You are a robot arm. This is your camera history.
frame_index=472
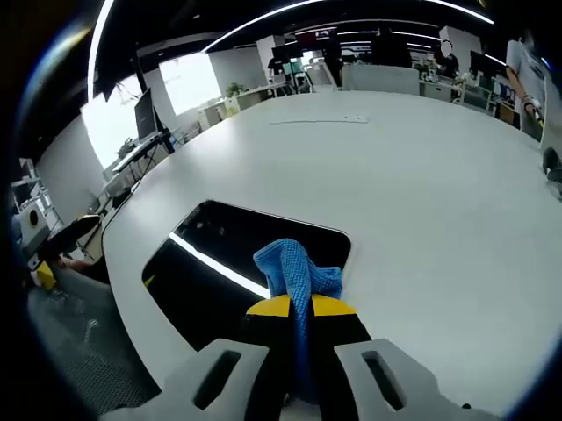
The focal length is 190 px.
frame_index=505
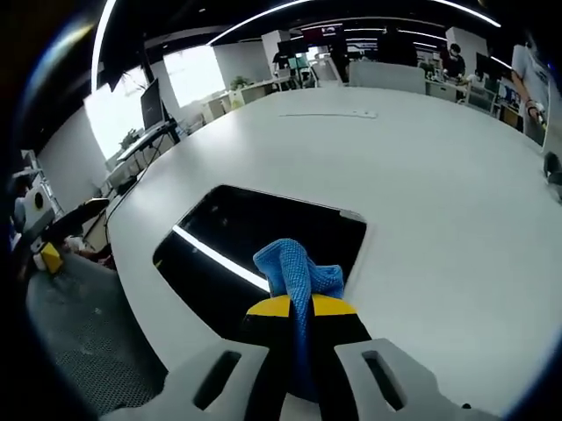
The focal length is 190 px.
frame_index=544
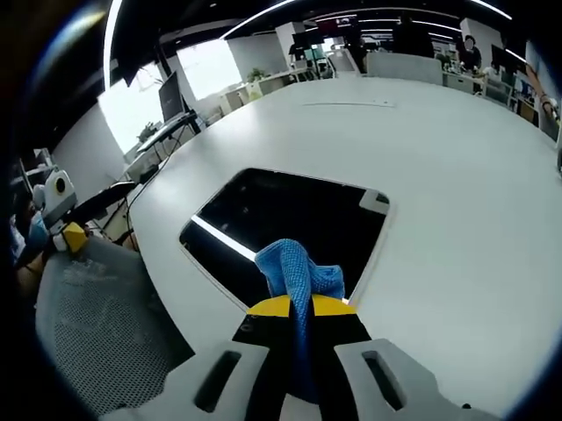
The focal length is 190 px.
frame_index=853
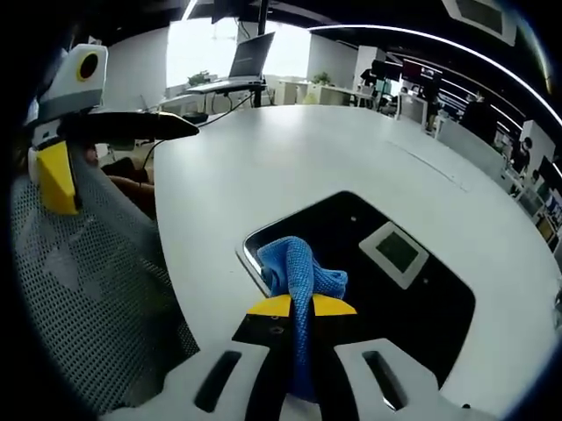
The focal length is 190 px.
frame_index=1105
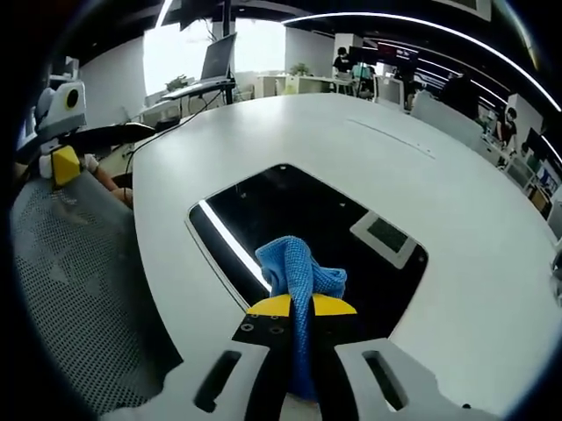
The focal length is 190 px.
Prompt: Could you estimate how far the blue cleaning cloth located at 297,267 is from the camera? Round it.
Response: 0.11 m from the camera.

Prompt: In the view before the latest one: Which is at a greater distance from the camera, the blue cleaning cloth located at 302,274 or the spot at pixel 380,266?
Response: The more distant is the spot at pixel 380,266.

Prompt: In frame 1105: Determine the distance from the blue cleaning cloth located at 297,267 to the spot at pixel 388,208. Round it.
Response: Somewhere around 0.16 m.

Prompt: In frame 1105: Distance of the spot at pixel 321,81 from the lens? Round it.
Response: Its depth is about 3.36 m.

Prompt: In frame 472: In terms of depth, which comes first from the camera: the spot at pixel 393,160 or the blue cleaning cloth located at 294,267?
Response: The nearer one is the blue cleaning cloth located at 294,267.

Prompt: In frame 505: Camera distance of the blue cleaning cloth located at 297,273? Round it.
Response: About 0.11 m.

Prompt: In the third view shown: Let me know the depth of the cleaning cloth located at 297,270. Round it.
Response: It's 0.11 m away.

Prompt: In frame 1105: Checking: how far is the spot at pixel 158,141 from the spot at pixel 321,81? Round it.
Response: It's about 4.20 m.

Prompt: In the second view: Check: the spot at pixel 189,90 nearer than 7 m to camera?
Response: yes

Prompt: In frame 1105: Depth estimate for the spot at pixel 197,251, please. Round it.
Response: It's about 0.16 m away.

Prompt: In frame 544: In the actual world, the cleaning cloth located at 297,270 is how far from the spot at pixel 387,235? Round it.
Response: About 0.09 m.

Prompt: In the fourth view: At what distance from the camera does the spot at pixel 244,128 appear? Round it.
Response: 0.43 m or so.

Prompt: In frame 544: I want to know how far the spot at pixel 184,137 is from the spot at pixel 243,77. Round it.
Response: It's about 3.07 m.

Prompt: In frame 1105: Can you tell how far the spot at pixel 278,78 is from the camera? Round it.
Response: 3.58 m.

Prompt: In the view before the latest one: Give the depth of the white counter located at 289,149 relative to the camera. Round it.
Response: Depth: 0.34 m.

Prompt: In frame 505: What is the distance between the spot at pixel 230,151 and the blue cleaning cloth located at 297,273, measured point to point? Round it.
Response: Around 0.36 m, point to point.

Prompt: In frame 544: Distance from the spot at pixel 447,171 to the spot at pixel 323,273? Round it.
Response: Around 0.21 m, point to point.

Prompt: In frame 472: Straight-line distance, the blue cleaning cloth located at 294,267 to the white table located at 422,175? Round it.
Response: I'd say 0.22 m.

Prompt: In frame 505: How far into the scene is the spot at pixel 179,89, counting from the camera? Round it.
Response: Around 3.20 m.

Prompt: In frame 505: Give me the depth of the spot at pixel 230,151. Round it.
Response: Approximately 0.39 m.

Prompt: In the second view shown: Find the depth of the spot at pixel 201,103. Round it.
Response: Roughly 3.68 m from the viewpoint.

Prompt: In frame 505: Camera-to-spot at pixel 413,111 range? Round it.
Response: It's about 0.41 m away.

